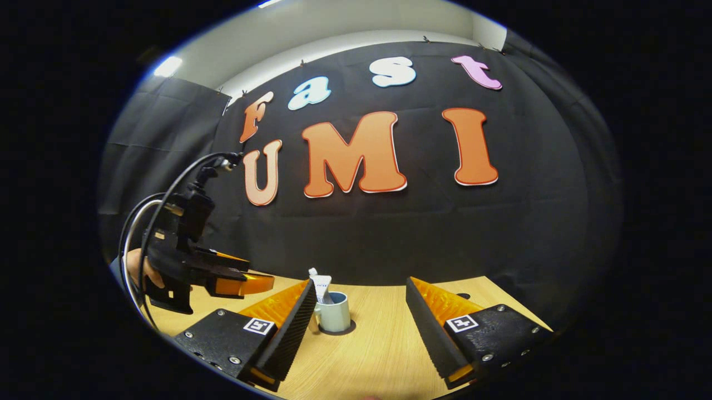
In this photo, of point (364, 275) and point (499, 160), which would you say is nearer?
point (499, 160)

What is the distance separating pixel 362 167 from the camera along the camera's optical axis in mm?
557

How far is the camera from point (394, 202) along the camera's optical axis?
1.758 feet

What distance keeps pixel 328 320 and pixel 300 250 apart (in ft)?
1.277

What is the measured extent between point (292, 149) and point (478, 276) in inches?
34.72

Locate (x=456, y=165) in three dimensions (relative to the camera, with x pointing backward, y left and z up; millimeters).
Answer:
(-467, -300, 135)

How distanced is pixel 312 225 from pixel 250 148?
562mm

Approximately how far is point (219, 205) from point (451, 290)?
45.33 inches

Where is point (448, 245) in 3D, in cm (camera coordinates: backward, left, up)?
(-49.2, -28.4, -14.6)

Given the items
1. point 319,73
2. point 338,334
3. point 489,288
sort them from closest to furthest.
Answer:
point 338,334, point 489,288, point 319,73

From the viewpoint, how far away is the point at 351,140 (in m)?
0.563

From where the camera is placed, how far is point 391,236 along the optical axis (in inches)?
21.49

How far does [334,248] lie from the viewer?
611 millimetres

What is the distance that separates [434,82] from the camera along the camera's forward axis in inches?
18.07

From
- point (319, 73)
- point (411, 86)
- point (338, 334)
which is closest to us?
point (338, 334)

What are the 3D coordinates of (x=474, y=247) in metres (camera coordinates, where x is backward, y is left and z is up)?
(-0.463, -0.375, -0.155)

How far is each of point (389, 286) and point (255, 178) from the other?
0.760 m

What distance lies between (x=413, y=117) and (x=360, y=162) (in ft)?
0.822

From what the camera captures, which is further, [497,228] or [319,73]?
[319,73]

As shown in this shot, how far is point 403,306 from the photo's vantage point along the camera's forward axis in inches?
16.15

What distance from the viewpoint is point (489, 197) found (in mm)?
438

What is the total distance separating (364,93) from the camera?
0.546 meters

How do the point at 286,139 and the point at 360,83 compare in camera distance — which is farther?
the point at 286,139
